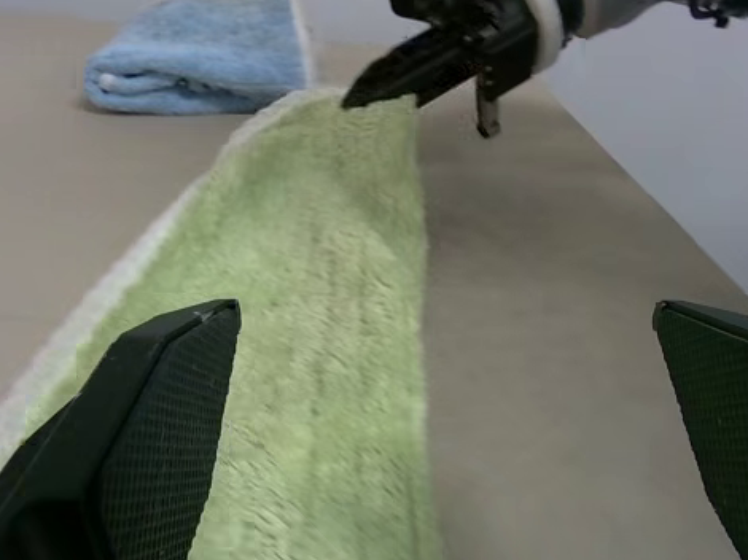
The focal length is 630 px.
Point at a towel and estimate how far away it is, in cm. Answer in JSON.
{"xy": [199, 53], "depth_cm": 37.3}
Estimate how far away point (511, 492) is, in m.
0.158
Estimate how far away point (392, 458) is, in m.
0.163
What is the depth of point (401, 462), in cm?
16.3
